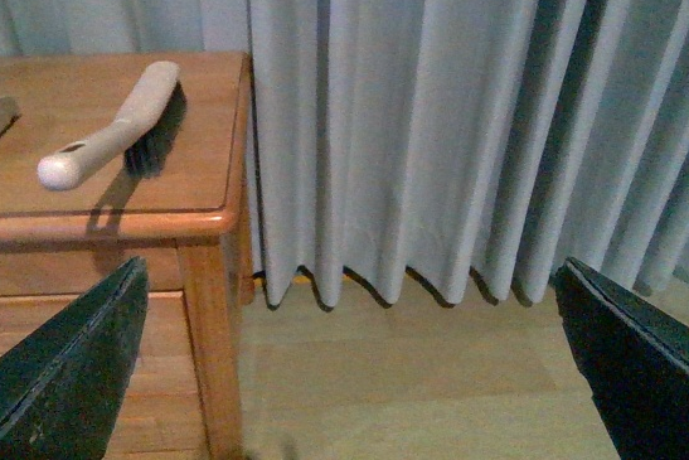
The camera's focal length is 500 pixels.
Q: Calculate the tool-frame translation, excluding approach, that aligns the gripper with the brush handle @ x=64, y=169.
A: It's 146 millimeters to the left and 75 millimeters down in the gripper's frame.
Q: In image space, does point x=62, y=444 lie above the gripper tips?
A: No.
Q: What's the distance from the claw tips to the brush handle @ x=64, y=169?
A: It's 234 millimeters.
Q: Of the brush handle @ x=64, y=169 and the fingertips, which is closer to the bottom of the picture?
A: The fingertips are closer to the bottom edge than the brush handle @ x=64, y=169.
